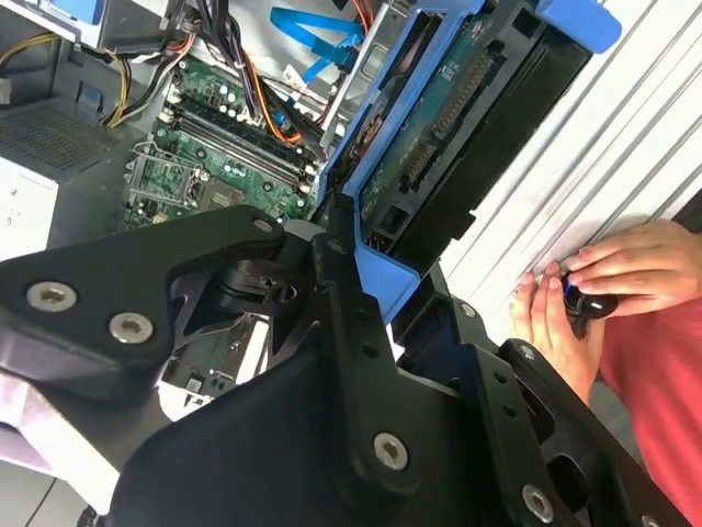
[request] I want to know how far the spot at <145, 377> is from the camera. Measure in cm.
[reply] 6.7
[request] Okay, the spot at <463, 287> versus the spot at <572, 31>: which one's closer to the camera?
[reply] spot at <572, 31>
[request] Quick one: depth of the spot at <498, 282>, in cm?
[reply] 53.3
[request] Please report the distance between the lens and the spot at <423, 464>. Measure in cm.
[reply] 6.6
[request] Estimate how far from the lens the spot at <527, 249> is. Measure in cm.
[reply] 50.9
